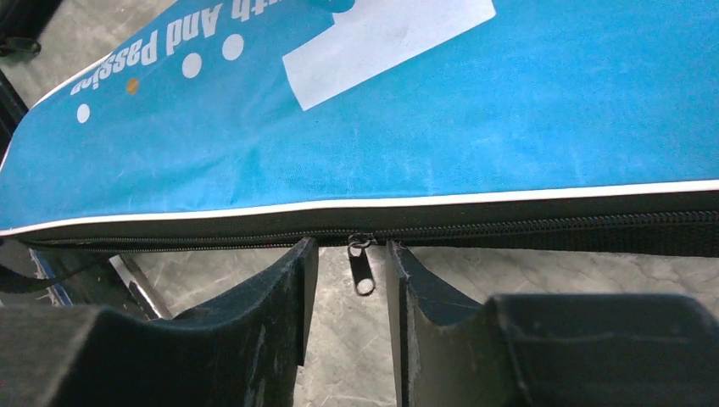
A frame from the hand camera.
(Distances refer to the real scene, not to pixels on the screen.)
(1) Say how far the point at (264, 158) is from the point at (582, 291).
Solution: About 14.1 centimetres.
(2) Is the point at (44, 104) nearer to the camera than the point at (582, 291), or the other way round?
Solution: That would be the point at (582, 291).
(3) Please tell me the depth of the point at (315, 142) as seen from the camera.
Solution: That's 14.7 centimetres.
(4) How far from the point at (540, 258) is the point at (588, 141)?
Solution: 5.5 centimetres or so.
(5) Which one's further back, the point at (540, 258) or the point at (588, 141)?
Solution: Probably the point at (540, 258).
(6) Where along the depth axis is the point at (225, 231), counting from the camera?
Solution: Maybe 15.9 centimetres.
(7) Determine whether the point at (264, 158) is positioned at a distance of less than 30 centimetres from the camera. Reply YES or NO.
Solution: YES
